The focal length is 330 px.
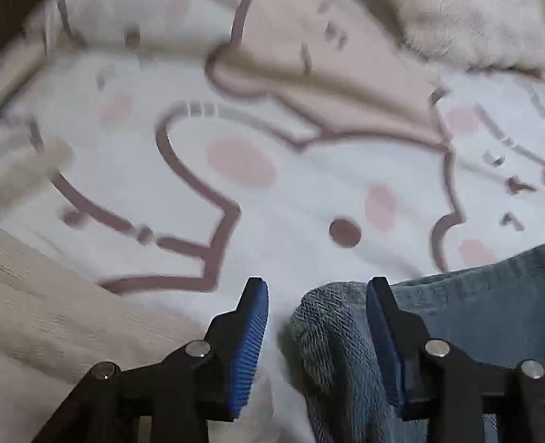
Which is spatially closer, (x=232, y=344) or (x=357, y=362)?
(x=232, y=344)

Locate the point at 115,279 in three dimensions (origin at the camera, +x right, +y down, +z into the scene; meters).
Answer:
(-0.106, 0.039, 0.197)

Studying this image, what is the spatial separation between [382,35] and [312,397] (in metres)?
0.462

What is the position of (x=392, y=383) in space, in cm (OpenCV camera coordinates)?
(2.9, 4.2, 7.1)

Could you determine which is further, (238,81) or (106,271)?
(238,81)

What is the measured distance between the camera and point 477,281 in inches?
8.50

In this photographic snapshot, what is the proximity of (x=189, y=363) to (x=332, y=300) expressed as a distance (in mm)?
109

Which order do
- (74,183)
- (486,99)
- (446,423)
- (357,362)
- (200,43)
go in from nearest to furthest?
(446,423)
(357,362)
(74,183)
(200,43)
(486,99)

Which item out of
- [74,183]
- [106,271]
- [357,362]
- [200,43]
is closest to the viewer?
[357,362]

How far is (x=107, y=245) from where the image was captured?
0.209 metres

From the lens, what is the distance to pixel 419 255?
0.237 m

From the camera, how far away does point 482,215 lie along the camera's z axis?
26.1cm

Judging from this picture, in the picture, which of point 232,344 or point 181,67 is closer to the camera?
point 232,344

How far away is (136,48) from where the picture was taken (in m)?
0.315

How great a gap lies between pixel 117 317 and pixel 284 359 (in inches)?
3.98

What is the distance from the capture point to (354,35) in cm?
33.2

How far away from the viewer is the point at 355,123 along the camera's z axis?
0.303 m

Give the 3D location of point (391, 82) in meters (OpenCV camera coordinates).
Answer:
(0.131, -0.157, 0.324)

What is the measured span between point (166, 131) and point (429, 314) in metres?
0.259

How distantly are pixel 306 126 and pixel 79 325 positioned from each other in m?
0.247

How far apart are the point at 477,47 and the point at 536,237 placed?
32.4cm

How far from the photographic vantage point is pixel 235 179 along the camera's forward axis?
255 millimetres

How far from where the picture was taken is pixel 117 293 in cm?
19.3
